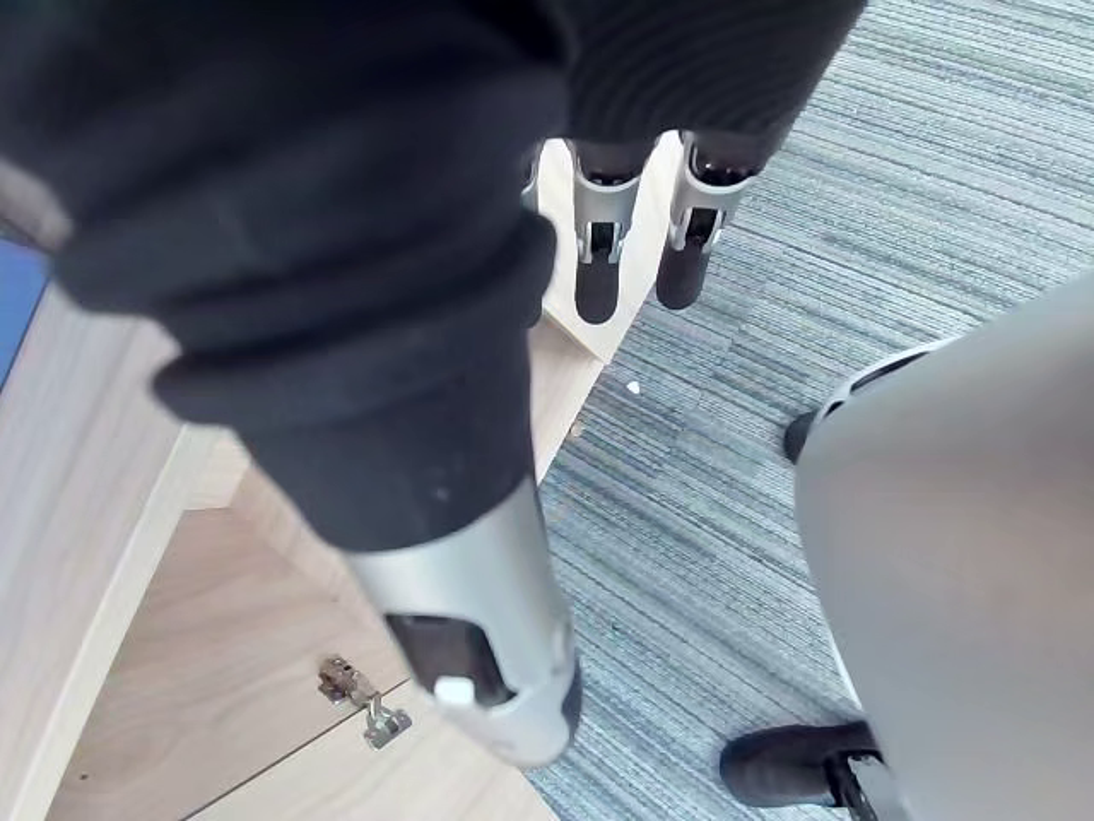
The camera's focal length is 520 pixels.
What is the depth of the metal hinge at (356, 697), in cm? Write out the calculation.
Actual span ≈ 10.0 cm
Edges: (323, 663), (395, 736)
Span in the image = √((395 − 323)² + (736 − 663)²) = 103 px
Distance from the camera = focal length × actual span / span in the image = 520 × 10.0 / 103 = 50.5 cm
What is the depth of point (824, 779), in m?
0.498
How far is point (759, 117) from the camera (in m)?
0.081
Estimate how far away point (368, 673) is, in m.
0.545
